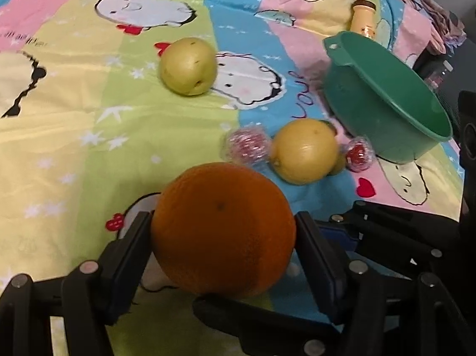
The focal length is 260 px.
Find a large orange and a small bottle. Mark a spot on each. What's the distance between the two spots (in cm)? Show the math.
Large orange: at (222, 225), depth ≈ 9.1 cm
Small bottle: at (439, 74), depth ≈ 61.2 cm
Difference across the image ≈ 76.6 cm
Depth difference = 61.2 − 9.1 = 52.1 cm
Straight-line distance = √(difference across the image² + depth difference²) = √(76.6² + 52.1²) = 92.6 cm
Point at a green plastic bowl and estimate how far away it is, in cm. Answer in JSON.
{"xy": [378, 99], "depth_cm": 22.5}
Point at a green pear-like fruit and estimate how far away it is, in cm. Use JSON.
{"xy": [189, 66], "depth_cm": 21.3}
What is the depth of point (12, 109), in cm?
16.0
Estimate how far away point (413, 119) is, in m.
0.206
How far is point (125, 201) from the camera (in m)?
0.153
